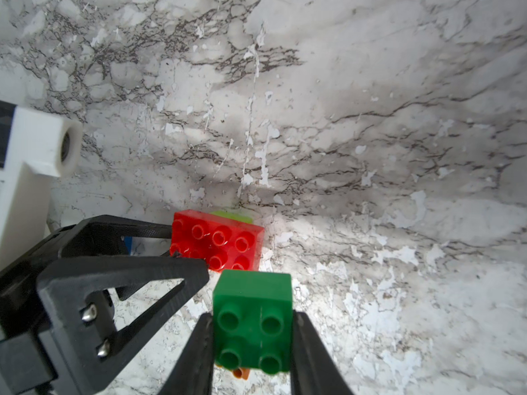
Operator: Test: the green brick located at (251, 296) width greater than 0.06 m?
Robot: no
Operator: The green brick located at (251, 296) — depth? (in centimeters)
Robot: 8.2 cm
